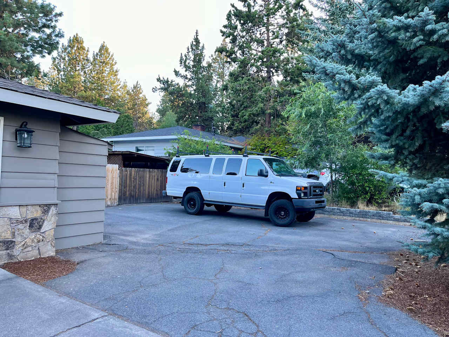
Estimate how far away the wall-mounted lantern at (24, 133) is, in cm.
518.8
